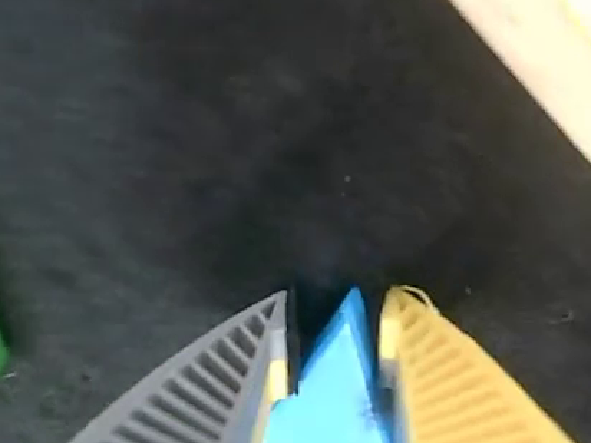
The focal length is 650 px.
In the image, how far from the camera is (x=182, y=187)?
0.351 feet

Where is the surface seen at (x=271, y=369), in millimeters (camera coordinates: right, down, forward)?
(-4, 25, 111)

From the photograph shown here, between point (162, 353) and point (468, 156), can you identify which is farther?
point (162, 353)

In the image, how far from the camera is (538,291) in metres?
0.113

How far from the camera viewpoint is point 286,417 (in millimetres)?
122

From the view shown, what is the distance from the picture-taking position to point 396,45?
9.5cm

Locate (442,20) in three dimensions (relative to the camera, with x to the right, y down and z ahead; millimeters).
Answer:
(21, -29, 93)

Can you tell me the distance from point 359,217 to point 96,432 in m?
0.050

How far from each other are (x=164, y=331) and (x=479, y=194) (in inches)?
2.39

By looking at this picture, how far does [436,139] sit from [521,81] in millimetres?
15

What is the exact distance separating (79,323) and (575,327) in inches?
3.53

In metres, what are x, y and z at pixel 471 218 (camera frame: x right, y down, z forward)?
(0.029, 0.000, 0.106)

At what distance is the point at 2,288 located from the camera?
118mm

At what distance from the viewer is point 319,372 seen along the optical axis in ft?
0.383

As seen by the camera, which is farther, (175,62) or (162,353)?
(162,353)

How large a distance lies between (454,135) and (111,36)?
54 millimetres

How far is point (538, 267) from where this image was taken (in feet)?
0.364

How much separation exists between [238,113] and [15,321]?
2.30 inches

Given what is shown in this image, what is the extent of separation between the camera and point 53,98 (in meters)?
0.102

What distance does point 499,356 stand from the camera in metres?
0.121
